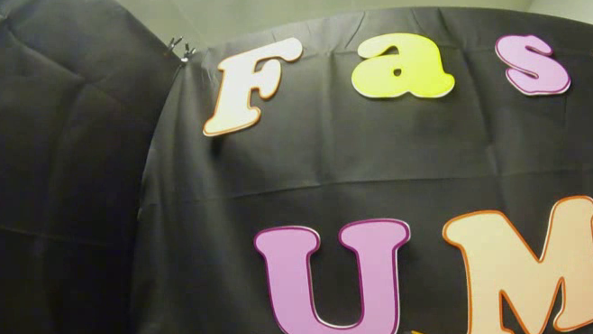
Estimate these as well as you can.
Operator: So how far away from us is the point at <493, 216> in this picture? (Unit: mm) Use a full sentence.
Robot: Along the camera's viewing axis, the point at <493, 216> is 398 mm out.
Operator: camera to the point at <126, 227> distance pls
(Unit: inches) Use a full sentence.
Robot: In this image, the depth of the point at <126, 227> is roughly 23.9 in.
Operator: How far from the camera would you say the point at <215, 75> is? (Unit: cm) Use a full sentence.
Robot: The range from the camera to the point at <215, 75> is 80.0 cm.
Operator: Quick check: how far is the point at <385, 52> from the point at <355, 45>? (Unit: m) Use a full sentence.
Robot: Between the point at <385, 52> and the point at <355, 45>, the distance is 0.083 m.
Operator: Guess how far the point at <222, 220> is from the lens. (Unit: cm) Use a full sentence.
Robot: In camera coordinates, the point at <222, 220> has a depth of 58.6 cm.
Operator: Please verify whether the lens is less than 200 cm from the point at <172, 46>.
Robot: Yes
